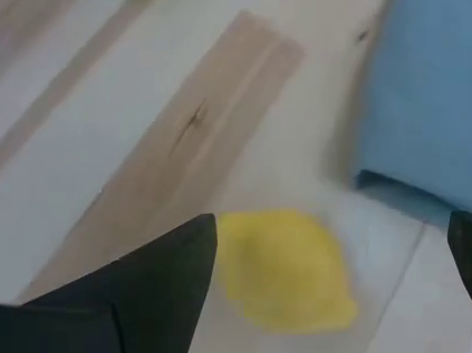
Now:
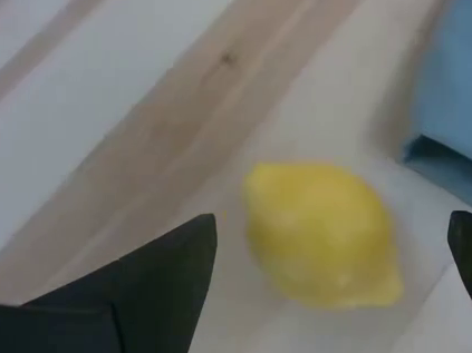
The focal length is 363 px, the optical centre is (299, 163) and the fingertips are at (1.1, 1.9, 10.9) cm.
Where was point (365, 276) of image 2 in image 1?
[326, 303]
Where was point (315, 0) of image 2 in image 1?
[264, 61]
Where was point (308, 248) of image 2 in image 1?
[281, 280]
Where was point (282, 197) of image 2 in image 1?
[251, 240]
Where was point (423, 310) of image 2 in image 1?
[380, 327]
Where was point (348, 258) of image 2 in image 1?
[314, 286]
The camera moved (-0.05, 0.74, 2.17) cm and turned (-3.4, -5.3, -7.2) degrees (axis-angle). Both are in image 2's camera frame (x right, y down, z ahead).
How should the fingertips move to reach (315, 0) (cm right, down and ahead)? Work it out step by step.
Match in image 1: (264, 61)
Lens distortion: small
Without the rotation = (264, 61) rotated by (3.4, 5.3, 7.2) degrees = (312, 36)
Disparity in y = 36 - 0 = 36 px
Pixels from centre = 36 - 163 = -127 px
Depth = (focal length × move down - pixels from centre × move ahead) / disparity = (363 × 0.74 - (-127) × 2.17) / 36 = (268.62 - (-275.59)) / 36 = 544.21 / 36 = 15.1 cm
Right of the camera = (x - centre x) × depth / focal length = (315 - 299) × 15.1 / 363 = 0.7 cm
Down from the camera = (y - centre y) × depth / focal length = (0 - 163) × 15.1 / 363 = -6.8 cm
From the fingertips = (right, down, depth) - fingertips = (0.7, -6.8, 15.1) - (1.1, 1.9, 10.9) = (-0.4, -8.7, 4.2) cm
Is that point where the fingertips would close? no
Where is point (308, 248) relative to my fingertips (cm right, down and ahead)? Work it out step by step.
Match in image 1: (281, 280)
Lens distortion: small
Without the rotation = (281, 280) rotated by (3.4, 5.3, 7.2) degrees = (302, 255)
Disparity in y = 255 - 248 = 7 px, too small to triangulate
Depth by eye ≈ 12.0 cm
Right of the camera = (x - centre x) × depth / focal length = (308 - 299) × 12.0 / 363 = 0.3 cm
Down from the camera = (y - centre y) × depth / focal length = (248 - 163) × 12.0 / 363 = 2.8 cm
From the fingertips = (right, down, depth) - fingertips = (0.3, 2.8, 12.0) - (1.1, 1.9, 10.9) = (-0.8, 0.9, 1.1) cm
Is that point where the fingertips would close? maybe
